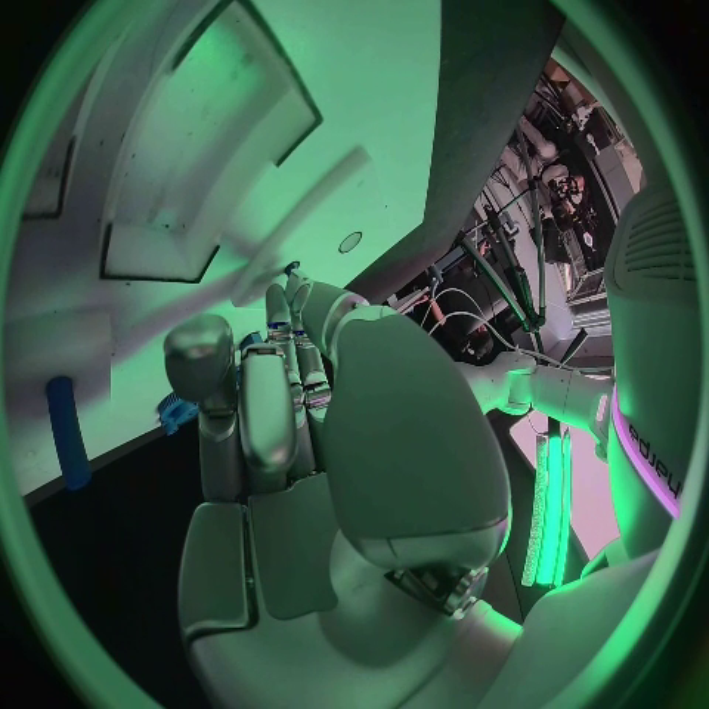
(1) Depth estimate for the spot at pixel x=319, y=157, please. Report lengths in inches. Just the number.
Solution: 2.9
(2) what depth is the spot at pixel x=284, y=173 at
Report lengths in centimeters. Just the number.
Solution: 7.0
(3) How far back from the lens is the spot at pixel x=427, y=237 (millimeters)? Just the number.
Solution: 297
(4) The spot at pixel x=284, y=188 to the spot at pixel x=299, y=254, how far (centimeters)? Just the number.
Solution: 4.9
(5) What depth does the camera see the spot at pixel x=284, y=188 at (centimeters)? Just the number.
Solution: 7.7
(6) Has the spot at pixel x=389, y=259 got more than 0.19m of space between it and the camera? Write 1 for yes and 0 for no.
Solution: 1
